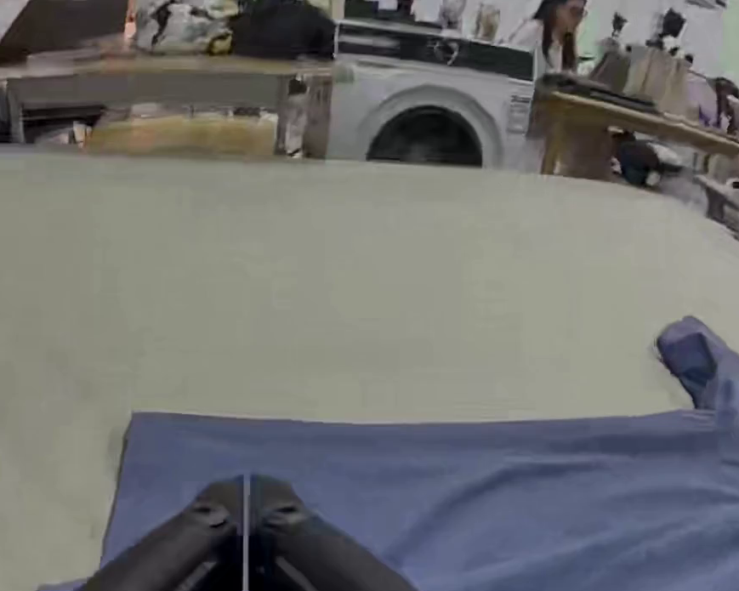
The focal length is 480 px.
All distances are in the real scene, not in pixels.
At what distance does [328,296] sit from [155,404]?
206mm

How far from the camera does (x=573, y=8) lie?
6.222 feet

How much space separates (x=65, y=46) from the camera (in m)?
0.918

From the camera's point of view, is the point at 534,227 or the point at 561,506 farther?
the point at 534,227

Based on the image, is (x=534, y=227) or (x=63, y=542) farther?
(x=534, y=227)

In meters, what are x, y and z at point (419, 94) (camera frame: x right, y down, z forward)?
(0.151, -0.519, 1.213)

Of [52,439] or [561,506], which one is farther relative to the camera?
[561,506]

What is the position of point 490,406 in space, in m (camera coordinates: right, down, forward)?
(0.094, 0.084, 0.363)

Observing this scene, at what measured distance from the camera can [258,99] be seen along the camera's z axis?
1.097 m

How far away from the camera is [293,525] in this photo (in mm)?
88

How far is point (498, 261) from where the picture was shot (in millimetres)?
602

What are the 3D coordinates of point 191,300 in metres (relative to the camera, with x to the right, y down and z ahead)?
(-0.156, 0.005, 0.409)

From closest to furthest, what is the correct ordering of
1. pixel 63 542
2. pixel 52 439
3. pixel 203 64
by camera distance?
pixel 63 542 < pixel 52 439 < pixel 203 64

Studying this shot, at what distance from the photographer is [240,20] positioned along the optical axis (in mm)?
1052

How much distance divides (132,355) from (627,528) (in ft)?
1.223

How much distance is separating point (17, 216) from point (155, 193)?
201mm

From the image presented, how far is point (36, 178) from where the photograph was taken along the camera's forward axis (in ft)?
2.051

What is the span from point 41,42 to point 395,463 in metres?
1.130

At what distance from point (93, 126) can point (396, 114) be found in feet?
4.100

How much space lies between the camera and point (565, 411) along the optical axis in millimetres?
374

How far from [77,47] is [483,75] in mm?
1071

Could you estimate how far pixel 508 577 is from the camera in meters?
0.241

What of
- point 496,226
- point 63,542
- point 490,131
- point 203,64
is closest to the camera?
point 63,542
